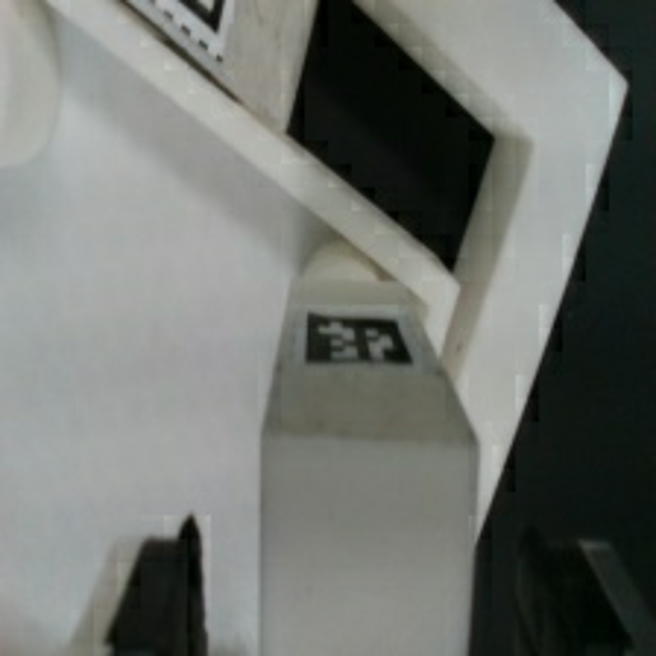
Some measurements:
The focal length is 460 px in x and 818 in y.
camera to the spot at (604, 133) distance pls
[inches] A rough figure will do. ~5 inches
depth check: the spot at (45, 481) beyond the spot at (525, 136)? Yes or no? yes
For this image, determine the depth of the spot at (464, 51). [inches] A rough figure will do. ~5 inches
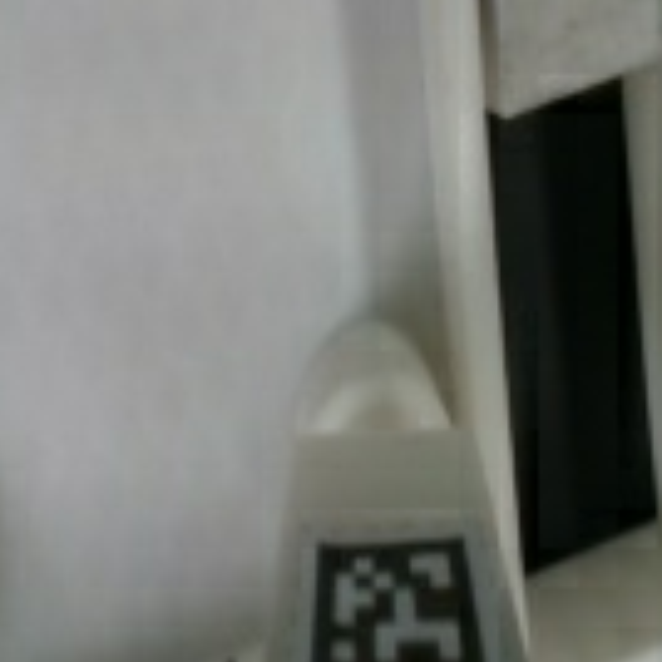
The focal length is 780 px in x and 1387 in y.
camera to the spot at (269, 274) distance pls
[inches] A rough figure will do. ~6 inches
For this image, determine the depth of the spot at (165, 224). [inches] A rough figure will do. ~6 inches
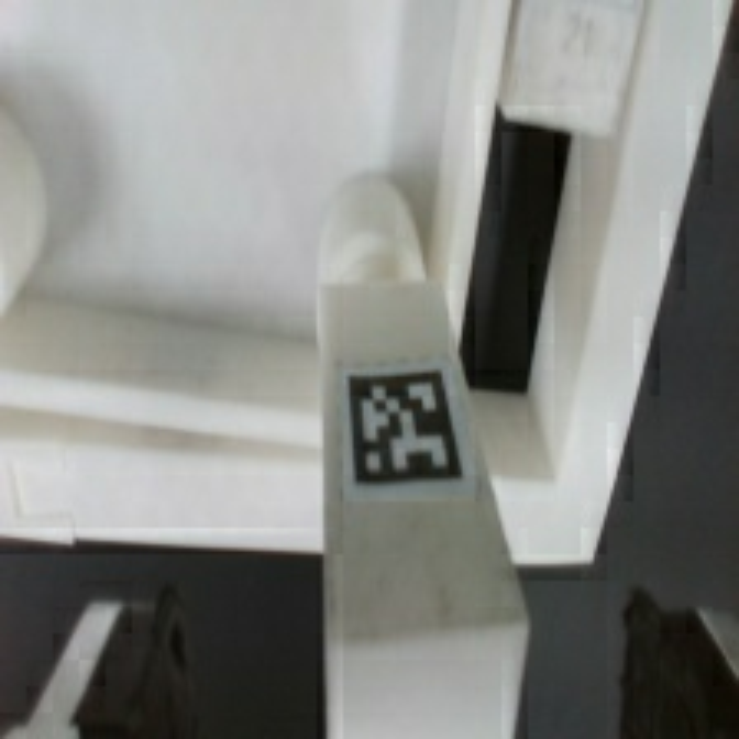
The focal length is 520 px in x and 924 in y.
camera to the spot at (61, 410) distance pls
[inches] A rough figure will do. ~6 inches
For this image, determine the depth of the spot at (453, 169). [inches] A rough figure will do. ~6 inches
